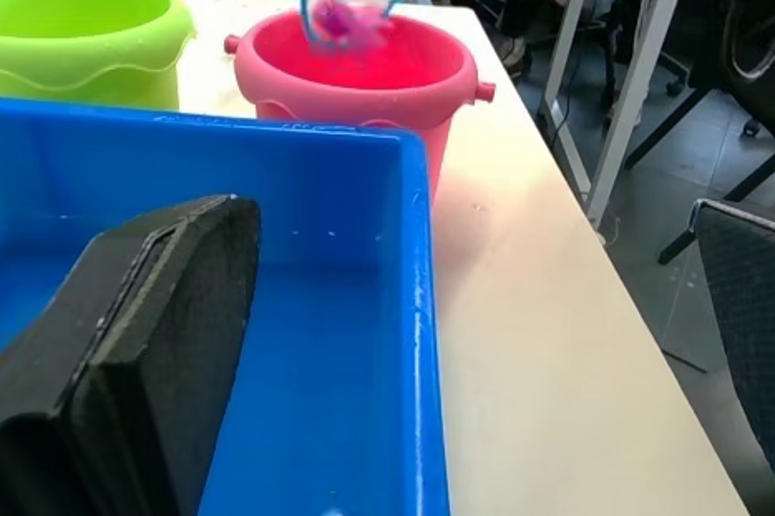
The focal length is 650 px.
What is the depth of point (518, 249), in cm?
35.1
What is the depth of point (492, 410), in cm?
25.5
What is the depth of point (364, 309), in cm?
27.6
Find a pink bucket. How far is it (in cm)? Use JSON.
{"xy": [402, 72], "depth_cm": 33.8}
